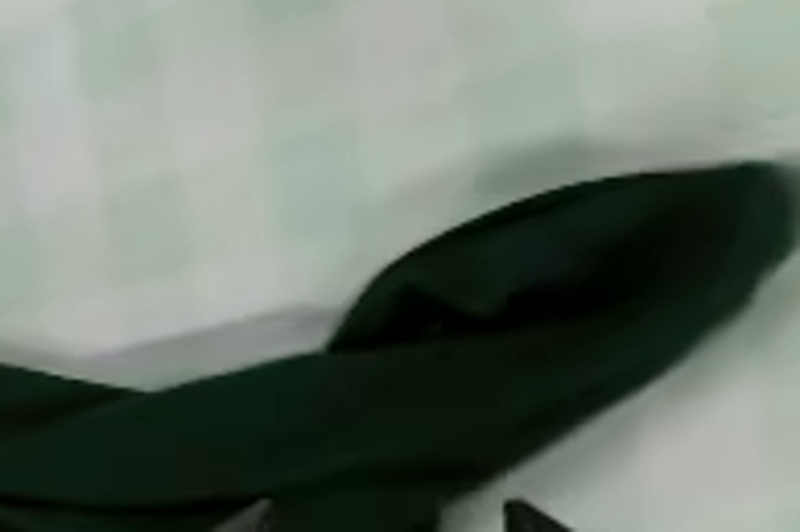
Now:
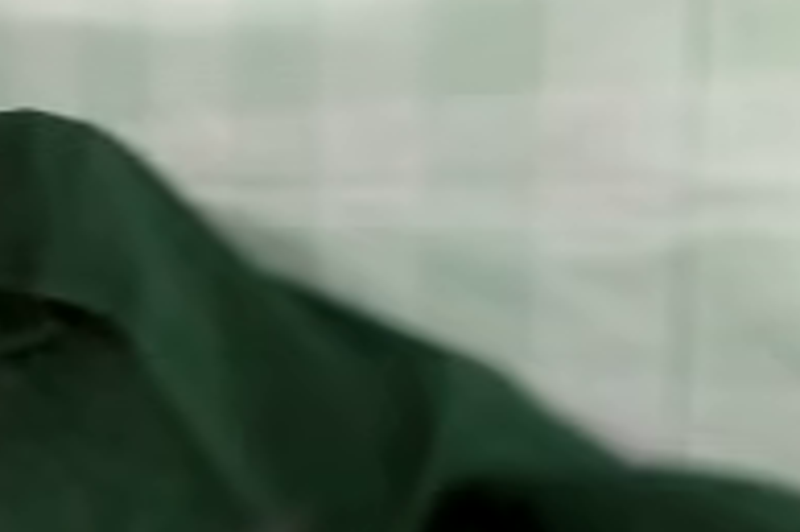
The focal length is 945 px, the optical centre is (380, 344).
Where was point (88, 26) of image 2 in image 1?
out of view
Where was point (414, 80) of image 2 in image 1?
[116, 255]
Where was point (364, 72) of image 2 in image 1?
[80, 255]
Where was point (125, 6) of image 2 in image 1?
out of view
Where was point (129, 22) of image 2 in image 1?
out of view
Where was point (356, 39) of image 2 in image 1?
[70, 233]
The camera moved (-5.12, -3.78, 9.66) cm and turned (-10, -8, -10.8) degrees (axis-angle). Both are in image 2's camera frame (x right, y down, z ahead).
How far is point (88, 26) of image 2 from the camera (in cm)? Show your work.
In image 1: out of view, so can't triangulate
Depth ≈ 37.3 cm
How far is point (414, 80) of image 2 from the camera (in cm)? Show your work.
In image 1: (116, 255)
Lens distortion: small
Corrected for the turn = (116, 255) rotated by (10, 8, 10.8) degrees = (283, 53)
Disparity in x = 283 - 414 = -131 px
Pixels from centre = 283 - 380 = -97 px
Depth = (focal length · move right - pixels from centre · move ahead) / disparity = (945 · (-5.12) - (-97) · 9.66) / (-131) = (-4838.4 - (-937.02)) / (-131) = -3901.38 / (-131) = 29.8 cm
